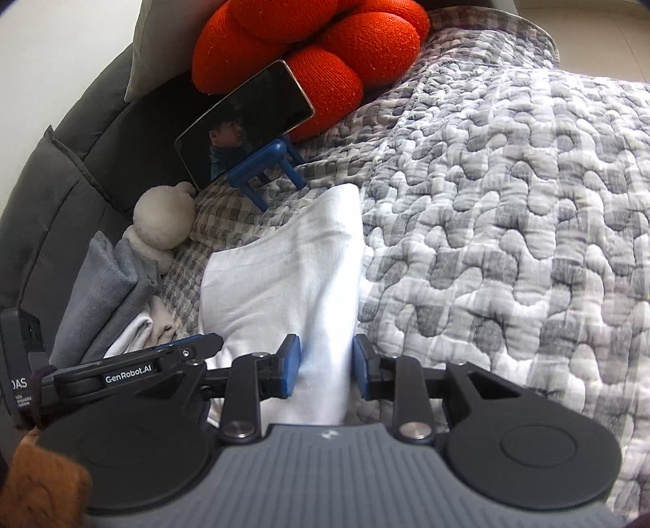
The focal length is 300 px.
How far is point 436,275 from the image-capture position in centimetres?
15.4

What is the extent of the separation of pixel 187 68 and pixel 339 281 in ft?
1.776

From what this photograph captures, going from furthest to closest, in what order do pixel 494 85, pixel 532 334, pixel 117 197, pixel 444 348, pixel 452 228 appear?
pixel 117 197
pixel 494 85
pixel 452 228
pixel 444 348
pixel 532 334

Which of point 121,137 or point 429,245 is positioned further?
point 121,137

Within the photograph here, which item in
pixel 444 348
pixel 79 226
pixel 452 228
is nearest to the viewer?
pixel 444 348

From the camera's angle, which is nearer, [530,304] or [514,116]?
[530,304]

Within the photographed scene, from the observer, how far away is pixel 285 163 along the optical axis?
302 millimetres

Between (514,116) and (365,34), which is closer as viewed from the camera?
(514,116)

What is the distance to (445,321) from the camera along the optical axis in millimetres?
137

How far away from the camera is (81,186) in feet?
1.503

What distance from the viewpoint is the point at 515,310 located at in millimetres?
117

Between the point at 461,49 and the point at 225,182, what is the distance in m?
0.424

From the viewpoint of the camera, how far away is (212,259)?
301 mm

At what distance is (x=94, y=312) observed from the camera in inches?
10.98

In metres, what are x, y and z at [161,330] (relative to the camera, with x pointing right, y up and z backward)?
(-0.210, -0.077, -0.338)

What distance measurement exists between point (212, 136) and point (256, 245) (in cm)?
15.1

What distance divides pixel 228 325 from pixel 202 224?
0.238 meters

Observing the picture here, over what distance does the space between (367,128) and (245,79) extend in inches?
7.26

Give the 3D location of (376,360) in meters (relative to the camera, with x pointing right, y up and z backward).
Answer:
(0.018, -0.033, -0.106)

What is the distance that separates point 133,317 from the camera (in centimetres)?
31.1

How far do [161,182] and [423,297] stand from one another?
57.9 centimetres

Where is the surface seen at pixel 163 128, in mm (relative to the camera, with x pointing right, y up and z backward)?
(-335, 290, -509)

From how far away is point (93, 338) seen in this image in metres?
0.289
